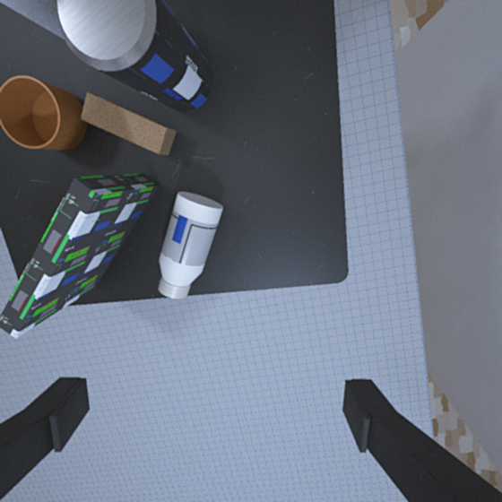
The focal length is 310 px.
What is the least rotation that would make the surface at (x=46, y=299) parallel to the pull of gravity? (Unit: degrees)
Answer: 0
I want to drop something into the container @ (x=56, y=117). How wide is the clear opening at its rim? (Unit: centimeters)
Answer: 5.4
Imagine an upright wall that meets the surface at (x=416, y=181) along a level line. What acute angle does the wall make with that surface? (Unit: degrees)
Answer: 0
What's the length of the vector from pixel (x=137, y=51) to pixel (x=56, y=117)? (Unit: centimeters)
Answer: 19.5
